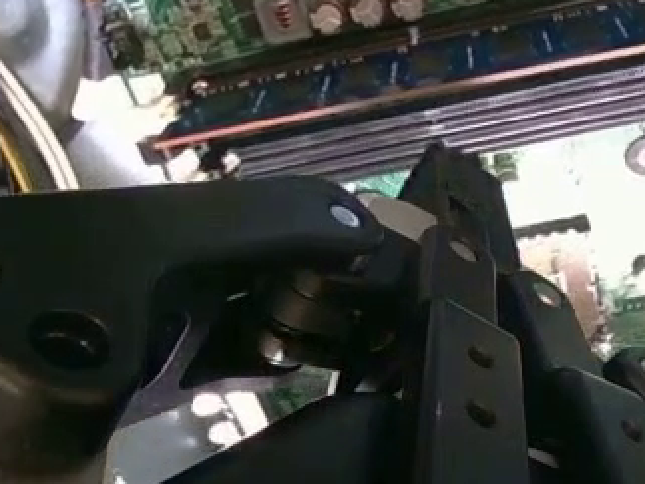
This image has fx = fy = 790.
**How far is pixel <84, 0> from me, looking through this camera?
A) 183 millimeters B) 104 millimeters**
A

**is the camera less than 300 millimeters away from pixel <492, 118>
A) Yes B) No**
A

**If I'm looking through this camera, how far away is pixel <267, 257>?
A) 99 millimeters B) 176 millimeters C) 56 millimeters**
A

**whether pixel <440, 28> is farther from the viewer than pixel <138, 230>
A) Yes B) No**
A

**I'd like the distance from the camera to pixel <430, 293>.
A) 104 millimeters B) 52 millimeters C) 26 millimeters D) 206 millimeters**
A

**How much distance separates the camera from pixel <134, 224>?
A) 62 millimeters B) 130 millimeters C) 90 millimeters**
C

